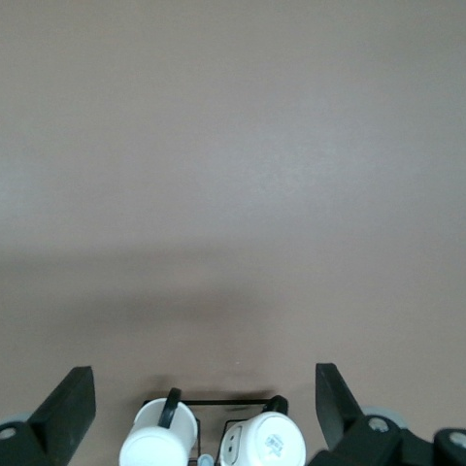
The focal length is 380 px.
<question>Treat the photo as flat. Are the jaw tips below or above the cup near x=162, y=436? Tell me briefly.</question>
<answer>The jaw tips appear above the cup near x=162, y=436 in the photo.</answer>
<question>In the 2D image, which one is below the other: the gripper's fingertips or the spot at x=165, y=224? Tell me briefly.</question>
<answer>The gripper's fingertips appear below the spot at x=165, y=224 in the 2D image.</answer>
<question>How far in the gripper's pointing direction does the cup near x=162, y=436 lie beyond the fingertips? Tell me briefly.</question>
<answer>285 millimetres ahead.</answer>
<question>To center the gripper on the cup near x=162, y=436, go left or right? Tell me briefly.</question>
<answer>From what I can see, left.</answer>
